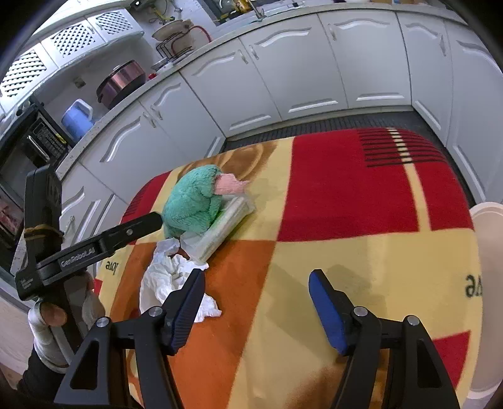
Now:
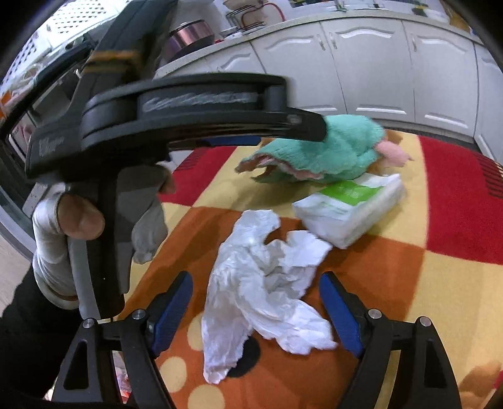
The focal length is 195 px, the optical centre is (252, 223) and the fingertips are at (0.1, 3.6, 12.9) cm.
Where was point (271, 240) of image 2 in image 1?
[174, 255]
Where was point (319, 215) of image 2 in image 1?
[188, 243]
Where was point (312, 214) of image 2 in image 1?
[185, 243]
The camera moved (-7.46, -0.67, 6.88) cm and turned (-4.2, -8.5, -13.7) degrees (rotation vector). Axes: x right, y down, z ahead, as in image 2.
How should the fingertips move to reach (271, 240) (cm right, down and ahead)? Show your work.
In image 1: (174, 255)
Lens distortion: too large to triangulate
Depth by eye ≈ 15.3 cm
Right of the camera = (x − centre x) × depth / focal length = (271 − 252) × 15.3 / 195 = 1.5 cm
Down from the camera = (y − centre y) × depth / focal length = (240 − 223) × 15.3 / 195 = 1.3 cm
Offset = (right, down, depth) − fingertips = (1.5, 1.3, 15.3) − (0.1, 3.6, 12.9) = (1.4, -2.3, 2.4) cm
Is that point where the fingertips would close? no
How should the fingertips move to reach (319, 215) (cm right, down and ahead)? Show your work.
In image 1: (188, 243)
Lens distortion: small
Corrected for the turn = (188, 243) rotated by (4.2, 8.5, 13.7) degrees = (218, 217)
Shift in x = 218 − 319 = -101 px
Pixels from centre = 218 − 252 = -34 px
Depth = (focal length × move right − pixels from centre × move ahead) / shift = (195 × (-7.46) − (-34) × 6.88) / (-101) = (-1454.7 − (-233.92)) / (-101) = -1220.78 / (-101) = 12.1 cm
Right of the camera = (x − centre x) × depth / focal length = (319 − 252) × 12.1 / 195 = 4.2 cm
Down from the camera = (y − centre y) × depth / focal length = (215 − 223) × 12.1 / 195 = -0.5 cm
Offset = (right, down, depth) − fingertips = (4.2, -0.5, 12.1) − (0.1, 3.6, 12.9) = (4.1, -4.1, -0.8) cm
Is that point where the fingertips would close? no
